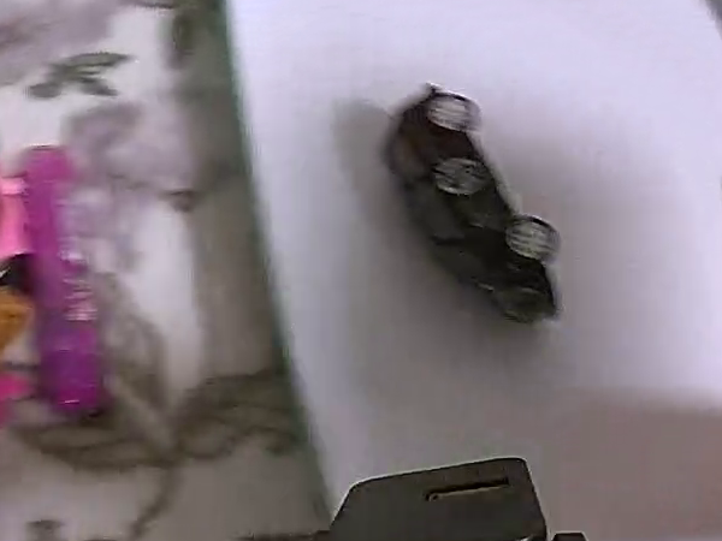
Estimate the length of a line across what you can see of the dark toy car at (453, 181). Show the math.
Physical size ≈ 7.1 cm
Edges: (405, 105), (541, 320)
Size in the image = sqrt((541 - 405)^2 + (320 - 105)^2) = 254 px
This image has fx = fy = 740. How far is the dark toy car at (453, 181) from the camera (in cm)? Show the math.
Distance from the camera = focal length * physical size / size in the image = 740 * 7.1 / 254 = 20.7 cm
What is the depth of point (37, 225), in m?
0.179
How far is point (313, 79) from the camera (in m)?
0.230
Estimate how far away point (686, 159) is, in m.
0.259
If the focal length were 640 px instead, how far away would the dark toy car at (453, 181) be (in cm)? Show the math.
Distance from the camera = focal length * physical size / size in the image = 640 * 7.1 / 254 = 17.9 cm
